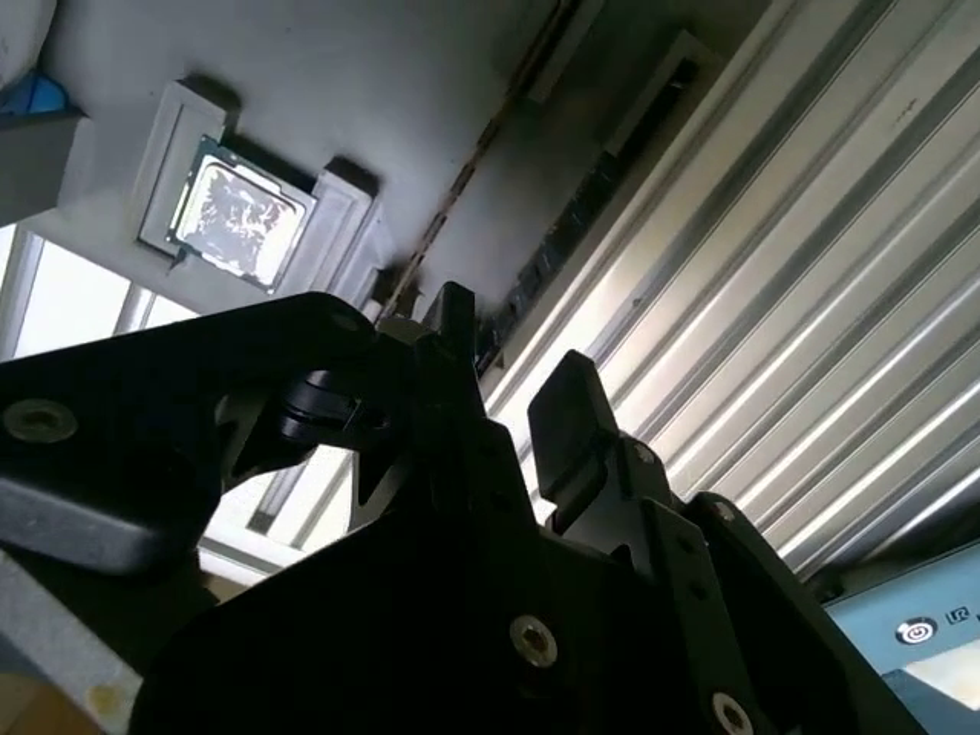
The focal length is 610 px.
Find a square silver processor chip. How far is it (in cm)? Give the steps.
Location: (239, 218)
Edges: (185, 188), (296, 244)
Size in pixels = √((296 - 185)² + (244 - 188)²) = 124 px
Actual size ≈ 3.7 cm
Distance from the camera = focal length × actual size / size in pixels = 610 × 3.7 / 124 = 18.2 cm
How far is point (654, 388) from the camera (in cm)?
24.3
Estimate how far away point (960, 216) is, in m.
0.210
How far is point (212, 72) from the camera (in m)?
0.178
